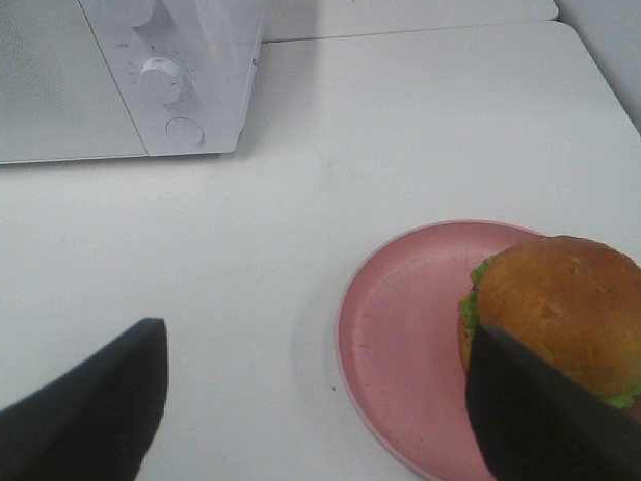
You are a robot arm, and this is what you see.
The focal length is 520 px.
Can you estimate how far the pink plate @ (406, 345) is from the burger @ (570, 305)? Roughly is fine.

13 cm.

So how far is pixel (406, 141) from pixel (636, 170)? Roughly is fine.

21 cm.

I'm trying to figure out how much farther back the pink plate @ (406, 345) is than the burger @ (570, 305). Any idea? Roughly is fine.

10 cm.

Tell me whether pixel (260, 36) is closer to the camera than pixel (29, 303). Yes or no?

No.

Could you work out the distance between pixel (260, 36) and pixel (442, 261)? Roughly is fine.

40 cm.

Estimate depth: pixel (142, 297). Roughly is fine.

44 cm.

